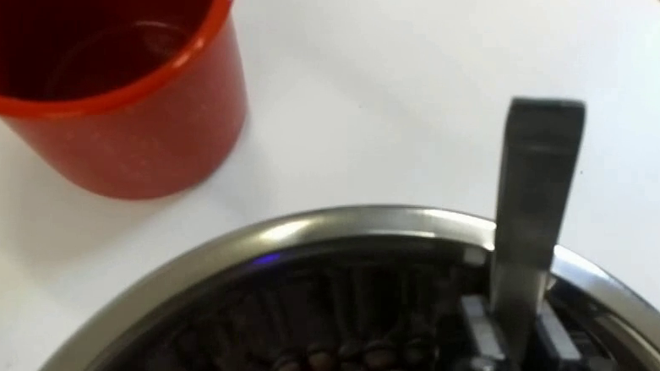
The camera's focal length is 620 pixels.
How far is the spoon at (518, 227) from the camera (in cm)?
13.6
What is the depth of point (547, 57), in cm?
26.5
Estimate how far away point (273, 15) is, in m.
0.261
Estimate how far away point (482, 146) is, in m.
0.253
